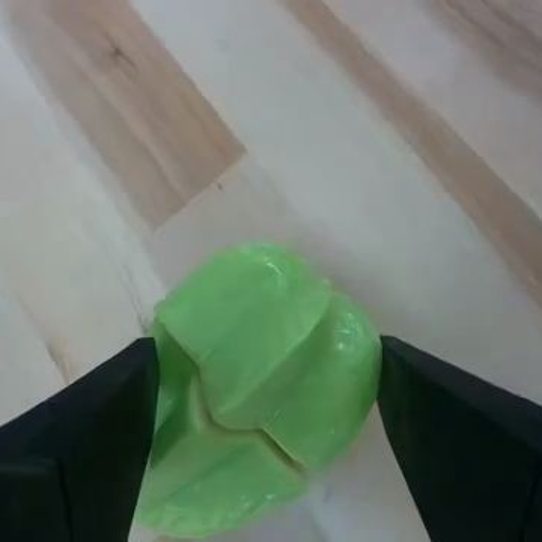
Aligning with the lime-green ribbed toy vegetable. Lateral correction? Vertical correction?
0.1 cm to the right, 0.5 cm up
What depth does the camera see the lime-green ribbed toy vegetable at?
10.6 cm
